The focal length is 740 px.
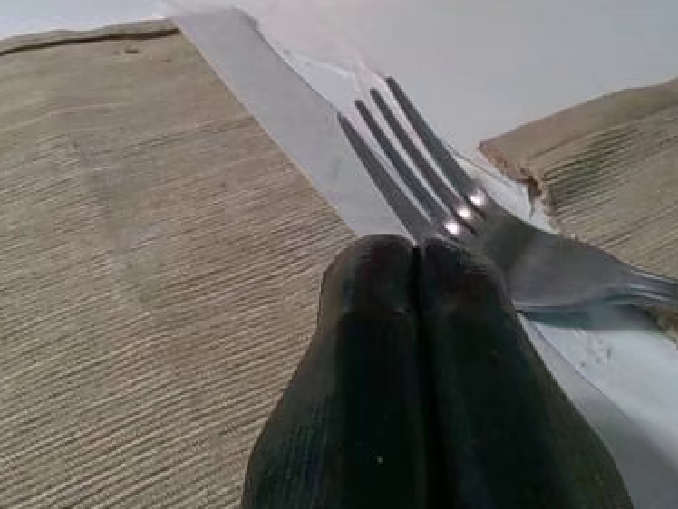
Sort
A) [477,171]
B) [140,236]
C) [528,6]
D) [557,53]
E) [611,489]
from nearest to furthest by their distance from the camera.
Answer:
[611,489]
[140,236]
[477,171]
[557,53]
[528,6]

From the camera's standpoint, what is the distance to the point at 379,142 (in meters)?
0.185

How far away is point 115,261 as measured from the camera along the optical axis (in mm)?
150

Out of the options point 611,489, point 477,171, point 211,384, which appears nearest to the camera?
point 611,489

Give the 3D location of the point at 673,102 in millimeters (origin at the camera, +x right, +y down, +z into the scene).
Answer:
(94, -43, 201)

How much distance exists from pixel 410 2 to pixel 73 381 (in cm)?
17.4

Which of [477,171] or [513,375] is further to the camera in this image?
[477,171]

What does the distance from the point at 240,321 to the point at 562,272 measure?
67 mm

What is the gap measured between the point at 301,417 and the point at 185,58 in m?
0.162

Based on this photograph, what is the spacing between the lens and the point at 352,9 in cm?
24.0

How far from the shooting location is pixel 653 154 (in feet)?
0.602

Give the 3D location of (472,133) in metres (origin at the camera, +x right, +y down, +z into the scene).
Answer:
(0.035, -0.032, 0.190)

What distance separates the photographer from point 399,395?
6.8 cm

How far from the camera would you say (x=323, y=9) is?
0.786 feet

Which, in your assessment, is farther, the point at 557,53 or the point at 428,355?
the point at 557,53

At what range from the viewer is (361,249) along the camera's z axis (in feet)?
0.328

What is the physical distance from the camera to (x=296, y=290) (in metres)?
0.148

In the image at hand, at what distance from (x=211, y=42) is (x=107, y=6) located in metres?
0.045

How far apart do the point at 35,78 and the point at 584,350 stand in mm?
156

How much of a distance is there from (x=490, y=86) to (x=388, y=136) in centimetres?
4.1

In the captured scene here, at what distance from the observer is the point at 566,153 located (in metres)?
0.182

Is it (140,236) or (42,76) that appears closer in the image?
(140,236)

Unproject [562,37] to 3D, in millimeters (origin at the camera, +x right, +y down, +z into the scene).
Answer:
(72, -70, 230)
